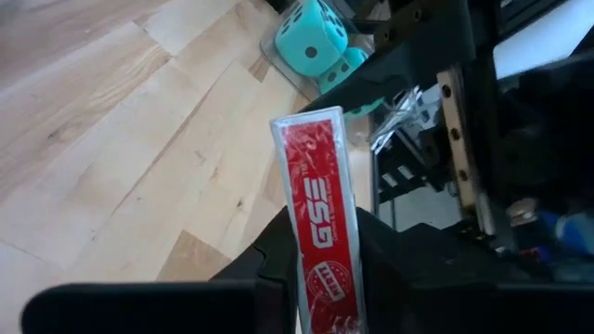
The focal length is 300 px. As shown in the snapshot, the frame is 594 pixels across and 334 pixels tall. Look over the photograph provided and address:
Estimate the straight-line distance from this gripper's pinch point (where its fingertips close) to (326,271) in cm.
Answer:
2.9

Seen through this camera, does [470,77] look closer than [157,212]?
Yes

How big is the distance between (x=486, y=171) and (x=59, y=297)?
0.504 feet

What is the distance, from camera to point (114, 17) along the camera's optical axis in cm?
25.7

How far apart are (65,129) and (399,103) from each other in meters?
0.502

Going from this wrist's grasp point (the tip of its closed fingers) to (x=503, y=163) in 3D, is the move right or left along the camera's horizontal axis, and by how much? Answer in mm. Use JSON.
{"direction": "right", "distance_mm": 78}

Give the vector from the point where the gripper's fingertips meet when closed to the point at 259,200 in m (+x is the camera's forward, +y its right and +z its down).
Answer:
(0.174, -0.048, 0.010)

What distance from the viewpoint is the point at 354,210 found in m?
0.082

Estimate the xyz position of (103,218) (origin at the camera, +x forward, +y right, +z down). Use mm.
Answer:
(181, -119, 29)

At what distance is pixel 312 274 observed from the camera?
0.083m

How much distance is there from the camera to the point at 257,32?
0.438 meters

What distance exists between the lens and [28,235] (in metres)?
0.152

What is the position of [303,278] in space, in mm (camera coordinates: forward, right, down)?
(83, 1, 30)

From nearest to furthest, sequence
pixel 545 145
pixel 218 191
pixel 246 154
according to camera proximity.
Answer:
pixel 545 145 → pixel 218 191 → pixel 246 154

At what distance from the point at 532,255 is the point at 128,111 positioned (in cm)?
26.6

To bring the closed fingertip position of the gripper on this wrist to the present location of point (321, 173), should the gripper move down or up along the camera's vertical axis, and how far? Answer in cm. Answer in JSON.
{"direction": "up", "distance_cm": 1.8}

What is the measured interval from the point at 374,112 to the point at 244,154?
34.8 cm

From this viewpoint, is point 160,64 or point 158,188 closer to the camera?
point 158,188

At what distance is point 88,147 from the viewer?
0.631 feet

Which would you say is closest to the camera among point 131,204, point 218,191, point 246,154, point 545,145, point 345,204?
point 345,204

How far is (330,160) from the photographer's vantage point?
8.0 cm

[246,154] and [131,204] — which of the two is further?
[246,154]

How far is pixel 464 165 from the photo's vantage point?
0.461 feet

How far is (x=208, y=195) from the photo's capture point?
24.4 cm

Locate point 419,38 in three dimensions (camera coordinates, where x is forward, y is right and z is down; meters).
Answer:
(0.112, 0.045, -0.050)

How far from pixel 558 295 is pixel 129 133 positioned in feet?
0.799

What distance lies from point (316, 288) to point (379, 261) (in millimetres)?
20
